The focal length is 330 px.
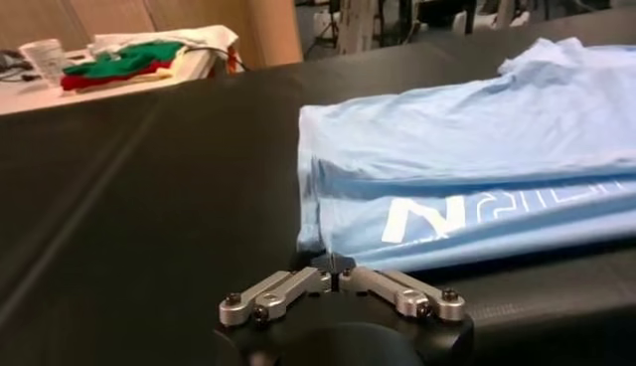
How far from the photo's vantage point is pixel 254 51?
6.207ft

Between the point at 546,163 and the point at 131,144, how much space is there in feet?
1.679

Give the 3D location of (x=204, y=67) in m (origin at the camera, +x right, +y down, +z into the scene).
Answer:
(-0.288, -0.295, 0.819)

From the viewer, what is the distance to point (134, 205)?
35.4 centimetres

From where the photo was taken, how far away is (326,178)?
0.309 meters

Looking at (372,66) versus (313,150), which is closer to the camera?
(313,150)

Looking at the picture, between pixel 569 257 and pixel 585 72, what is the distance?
0.324 metres

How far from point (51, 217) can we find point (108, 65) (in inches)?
18.78

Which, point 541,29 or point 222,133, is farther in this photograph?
point 541,29

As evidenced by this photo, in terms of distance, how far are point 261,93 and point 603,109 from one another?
46.1 cm

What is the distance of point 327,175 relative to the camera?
0.309 meters

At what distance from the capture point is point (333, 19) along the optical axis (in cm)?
331.8

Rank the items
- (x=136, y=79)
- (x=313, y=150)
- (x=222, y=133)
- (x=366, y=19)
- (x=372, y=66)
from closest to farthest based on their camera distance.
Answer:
(x=313, y=150) < (x=222, y=133) < (x=372, y=66) < (x=136, y=79) < (x=366, y=19)

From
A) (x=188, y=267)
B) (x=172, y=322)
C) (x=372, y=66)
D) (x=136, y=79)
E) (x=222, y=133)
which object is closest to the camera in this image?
(x=172, y=322)

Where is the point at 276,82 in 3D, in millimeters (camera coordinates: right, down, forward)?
(-74, -182, 580)

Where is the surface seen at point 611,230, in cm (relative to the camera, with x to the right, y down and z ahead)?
(21.6, 3.4, 23.7)

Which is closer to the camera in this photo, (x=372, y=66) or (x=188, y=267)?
(x=188, y=267)

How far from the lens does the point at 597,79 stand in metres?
0.408

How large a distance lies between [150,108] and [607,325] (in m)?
0.637

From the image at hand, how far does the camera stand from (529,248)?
9.22 inches

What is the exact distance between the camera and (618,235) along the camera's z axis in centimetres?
23.5

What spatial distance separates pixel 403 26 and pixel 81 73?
6.612 ft

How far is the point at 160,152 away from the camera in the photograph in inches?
17.33
